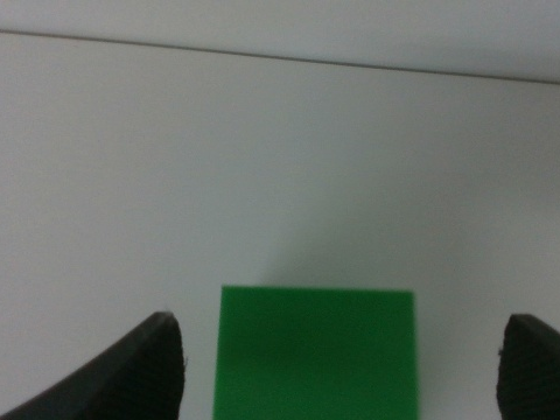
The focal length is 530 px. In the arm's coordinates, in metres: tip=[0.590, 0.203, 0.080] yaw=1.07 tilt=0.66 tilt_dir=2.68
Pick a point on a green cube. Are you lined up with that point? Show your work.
Green cube: pixel (317, 352)
Going straight down, the gripper lands at: (338, 355)
Error right in the image ~ -0.006 m
Error up in the image ~ 0.000 m
Image right, in the arm's axes = (cos(yaw), sin(yaw)) = (cos(1.07), sin(1.07)) = (0.480, 0.877)
Image up, in the arm's axes = (-sin(yaw), cos(yaw)) = (-0.877, 0.480)
Move = error right * image right + error up * image up = -0.006 * (0.480, 0.877) + 0.000 * (-0.877, 0.480) = (-0.003, -0.005) m
Target = tip + move = (0.590, 0.203) + (-0.003, -0.005) = (0.587, 0.198) m
Length of the move = sqrt((-0.003)**2 + (-0.005)**2) = 0.006 m
Lined up (within 0.02 m)? 0.006 < 0.02, so yes
